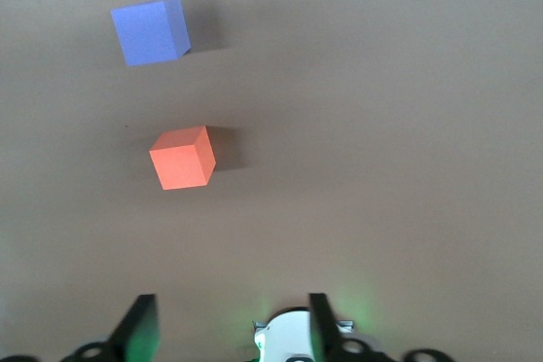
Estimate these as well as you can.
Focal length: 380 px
Would turning the camera to the left make the blue block located at [152, 31] drift toward the edge of the frame? Answer: No.
With respect to the orange block located at [182, 156], does a leftward slide of the gripper in the camera image move it toward it or away from it? Answer: Toward it.
